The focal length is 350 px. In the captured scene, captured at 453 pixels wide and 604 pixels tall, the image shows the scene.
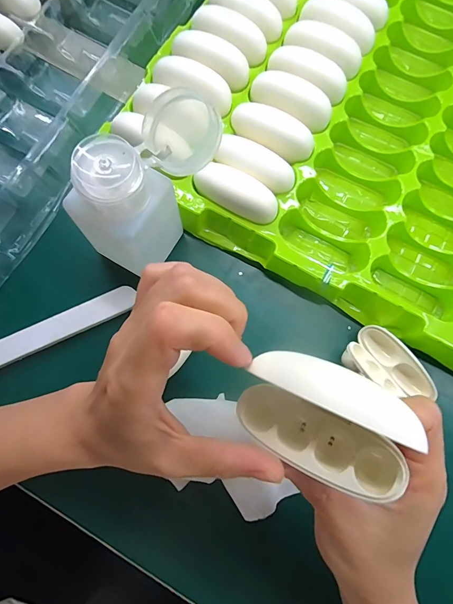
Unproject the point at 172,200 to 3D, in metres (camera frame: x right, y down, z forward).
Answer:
(-0.035, -0.066, 0.223)

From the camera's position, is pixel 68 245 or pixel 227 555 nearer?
pixel 68 245

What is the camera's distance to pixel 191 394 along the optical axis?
255mm

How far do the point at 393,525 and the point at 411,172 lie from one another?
0.247m

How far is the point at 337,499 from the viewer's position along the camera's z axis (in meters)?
0.154

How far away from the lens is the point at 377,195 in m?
0.294

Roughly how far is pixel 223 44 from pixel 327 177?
0.132 m

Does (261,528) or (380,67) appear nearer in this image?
(380,67)

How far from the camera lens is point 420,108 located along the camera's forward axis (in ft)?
1.017

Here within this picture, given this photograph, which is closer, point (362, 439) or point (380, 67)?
point (362, 439)

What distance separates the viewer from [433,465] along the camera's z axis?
15.2cm

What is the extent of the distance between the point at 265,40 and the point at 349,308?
0.232m

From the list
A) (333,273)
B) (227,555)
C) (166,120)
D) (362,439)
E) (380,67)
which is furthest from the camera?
(227,555)

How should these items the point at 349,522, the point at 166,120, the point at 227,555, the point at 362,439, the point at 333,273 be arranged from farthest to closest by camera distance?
the point at 227,555
the point at 333,273
the point at 166,120
the point at 349,522
the point at 362,439

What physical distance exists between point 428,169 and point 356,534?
27.1 cm

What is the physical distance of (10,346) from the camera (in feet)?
0.827

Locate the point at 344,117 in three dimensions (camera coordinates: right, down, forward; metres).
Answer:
(0.098, -0.153, 0.287)

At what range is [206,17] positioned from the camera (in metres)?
0.290

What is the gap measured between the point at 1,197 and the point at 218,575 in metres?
0.450

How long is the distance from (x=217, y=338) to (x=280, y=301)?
0.163 m

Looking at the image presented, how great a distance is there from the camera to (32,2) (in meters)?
0.282

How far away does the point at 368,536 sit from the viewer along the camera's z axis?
156 millimetres

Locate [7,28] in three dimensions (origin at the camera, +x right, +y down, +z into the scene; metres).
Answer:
(-0.177, -0.221, 0.275)
